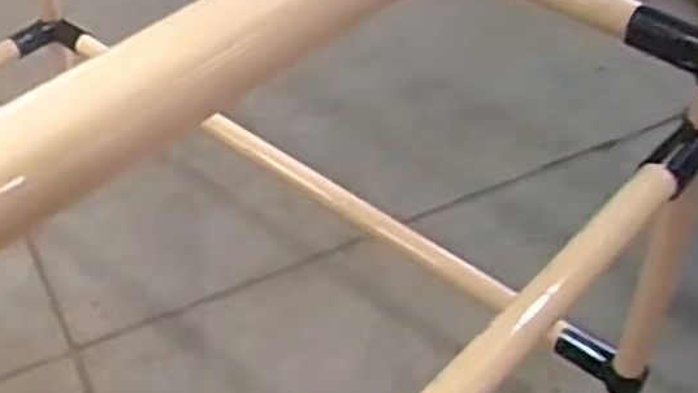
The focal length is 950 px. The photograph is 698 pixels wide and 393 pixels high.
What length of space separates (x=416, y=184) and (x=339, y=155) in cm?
17.3

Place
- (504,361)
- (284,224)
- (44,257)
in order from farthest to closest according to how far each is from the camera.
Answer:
(284,224)
(44,257)
(504,361)

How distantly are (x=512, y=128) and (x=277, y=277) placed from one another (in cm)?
53.3

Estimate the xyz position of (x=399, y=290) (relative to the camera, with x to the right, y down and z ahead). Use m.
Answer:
(0.066, 0.122, 1.238)

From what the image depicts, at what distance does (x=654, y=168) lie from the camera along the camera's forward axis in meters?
0.697

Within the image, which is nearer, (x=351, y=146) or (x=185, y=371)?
(x=185, y=371)

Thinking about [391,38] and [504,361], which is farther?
[391,38]

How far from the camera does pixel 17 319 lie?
1264 mm

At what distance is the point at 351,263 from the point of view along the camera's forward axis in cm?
132.1

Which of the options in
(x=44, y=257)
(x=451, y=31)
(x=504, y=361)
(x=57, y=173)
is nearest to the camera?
(x=57, y=173)

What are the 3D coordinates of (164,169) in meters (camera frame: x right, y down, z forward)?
(-0.260, -0.038, 1.338)

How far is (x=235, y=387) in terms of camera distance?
113.9 cm

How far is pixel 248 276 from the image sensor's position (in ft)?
4.399

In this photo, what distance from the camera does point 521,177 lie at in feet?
5.268

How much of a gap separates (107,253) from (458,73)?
2.595 ft

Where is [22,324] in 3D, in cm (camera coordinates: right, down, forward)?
(-42.9, 16.8, 125.1)

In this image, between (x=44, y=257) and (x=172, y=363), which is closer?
(x=172, y=363)

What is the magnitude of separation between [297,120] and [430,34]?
0.415 metres

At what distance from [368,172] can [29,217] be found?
4.578 ft

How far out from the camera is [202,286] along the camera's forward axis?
1299 millimetres

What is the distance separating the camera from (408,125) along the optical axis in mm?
1812

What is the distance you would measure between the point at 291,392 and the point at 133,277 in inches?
11.54

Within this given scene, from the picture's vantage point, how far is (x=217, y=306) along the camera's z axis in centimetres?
128.0
